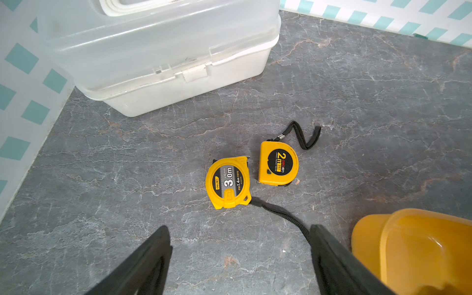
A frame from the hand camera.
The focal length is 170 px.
Q: How far the fingers are from the rounded yellow plastic tape measure near x=228, y=181?
A: about 11.7 cm
